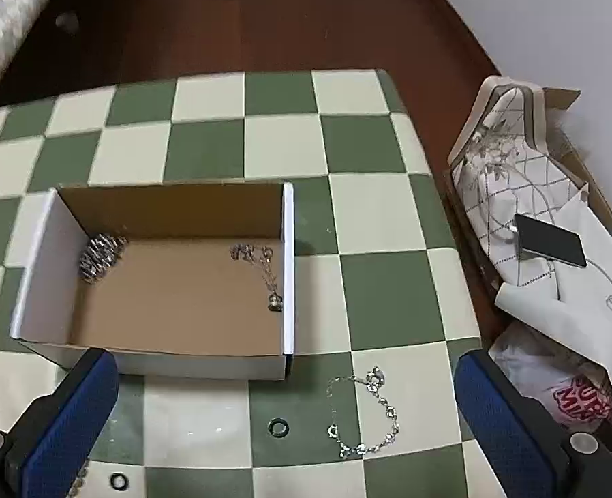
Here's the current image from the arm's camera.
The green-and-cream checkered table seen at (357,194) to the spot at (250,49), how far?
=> around 98.8 cm
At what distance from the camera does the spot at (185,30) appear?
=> around 121.0 cm
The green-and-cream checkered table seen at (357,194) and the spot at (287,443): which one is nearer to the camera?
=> the spot at (287,443)
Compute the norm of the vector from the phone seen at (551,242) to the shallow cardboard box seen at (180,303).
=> around 62.4 cm
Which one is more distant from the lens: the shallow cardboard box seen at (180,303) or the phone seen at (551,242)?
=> the phone
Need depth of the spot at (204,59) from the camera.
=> around 113.5 cm
